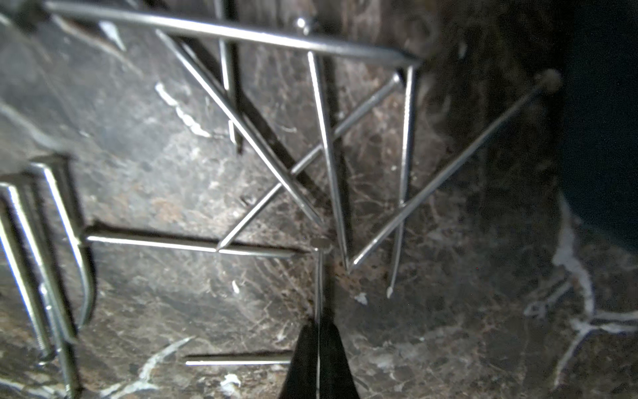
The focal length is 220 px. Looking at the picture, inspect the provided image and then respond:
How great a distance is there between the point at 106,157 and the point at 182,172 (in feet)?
0.073

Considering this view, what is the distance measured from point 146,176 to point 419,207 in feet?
0.293

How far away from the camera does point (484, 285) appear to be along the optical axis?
9.0 centimetres

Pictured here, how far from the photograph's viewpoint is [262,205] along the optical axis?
73 mm

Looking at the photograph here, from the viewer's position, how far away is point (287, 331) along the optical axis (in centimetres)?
9.9

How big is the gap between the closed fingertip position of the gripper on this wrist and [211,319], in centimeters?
4.6

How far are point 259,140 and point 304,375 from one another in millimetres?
65

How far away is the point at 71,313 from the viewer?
0.094 m

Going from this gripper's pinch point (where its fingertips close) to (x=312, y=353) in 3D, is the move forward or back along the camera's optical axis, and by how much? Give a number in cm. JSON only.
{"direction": "back", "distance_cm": 2.0}

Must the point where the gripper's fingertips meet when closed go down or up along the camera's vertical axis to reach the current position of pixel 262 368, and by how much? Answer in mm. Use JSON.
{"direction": "down", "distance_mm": 24}

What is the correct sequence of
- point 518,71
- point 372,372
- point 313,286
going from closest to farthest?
point 518,71
point 313,286
point 372,372

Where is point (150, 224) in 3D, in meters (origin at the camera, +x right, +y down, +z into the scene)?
(-0.058, 0.006, 0.077)

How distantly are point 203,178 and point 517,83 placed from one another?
0.309 feet

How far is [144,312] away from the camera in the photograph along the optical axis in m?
0.094

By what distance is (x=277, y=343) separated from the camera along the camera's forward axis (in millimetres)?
102

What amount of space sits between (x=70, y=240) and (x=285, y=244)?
0.075 m

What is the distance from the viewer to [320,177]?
7.1 centimetres

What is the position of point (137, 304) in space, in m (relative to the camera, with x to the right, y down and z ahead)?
(-0.074, 0.039, 0.092)

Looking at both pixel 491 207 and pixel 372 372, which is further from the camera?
pixel 372 372

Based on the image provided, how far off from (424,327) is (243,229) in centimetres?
8.8

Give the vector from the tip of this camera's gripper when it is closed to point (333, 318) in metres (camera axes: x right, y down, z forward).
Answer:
(0.007, -0.005, 0.001)

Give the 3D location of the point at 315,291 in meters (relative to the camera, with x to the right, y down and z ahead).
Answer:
(0.000, 0.032, 0.089)

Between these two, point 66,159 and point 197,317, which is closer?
point 66,159

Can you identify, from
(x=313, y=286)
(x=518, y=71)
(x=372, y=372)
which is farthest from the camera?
(x=372, y=372)

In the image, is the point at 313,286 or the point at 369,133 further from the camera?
the point at 313,286

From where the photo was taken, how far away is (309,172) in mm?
70

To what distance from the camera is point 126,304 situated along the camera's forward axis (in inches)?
3.62
